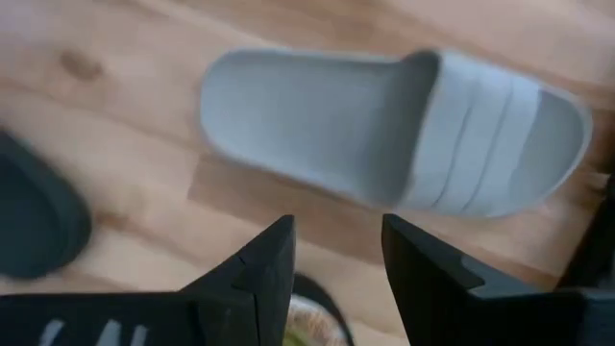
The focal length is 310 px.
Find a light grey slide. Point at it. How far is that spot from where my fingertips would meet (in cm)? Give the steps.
Where the fingertips would meet: pixel (343, 226), depth ≈ 10.9 cm
Light grey slide: pixel (432, 131), depth ≈ 16.9 cm
Forward = object depth - fingertip depth = 16.9 - 10.9 = 6.0 cm
Right of the fingertips ≈ 5.4 cm
Down from the fingertips ≈ -4.2 cm
Distance = √(forward² + right² + down²) = √(6.0² + 5.4² + (-4.2)²) = 9.1 cm
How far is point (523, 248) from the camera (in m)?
0.251
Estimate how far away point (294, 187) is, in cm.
24.0
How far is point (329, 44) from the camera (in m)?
0.222
